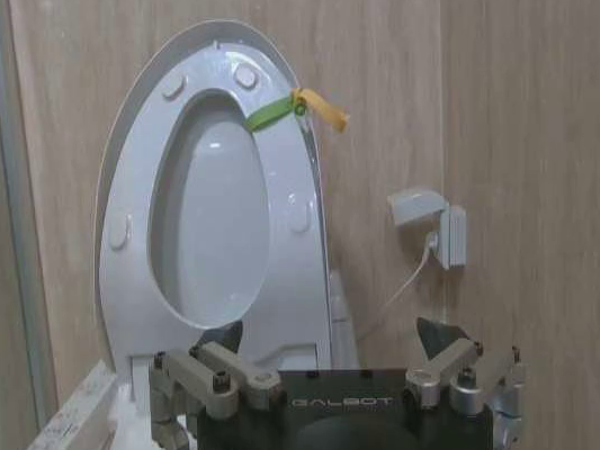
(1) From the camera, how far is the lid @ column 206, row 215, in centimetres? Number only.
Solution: 65.7
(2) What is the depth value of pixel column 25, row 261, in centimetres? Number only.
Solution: 96.7
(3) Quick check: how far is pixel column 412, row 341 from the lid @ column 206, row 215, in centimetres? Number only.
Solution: 55.9
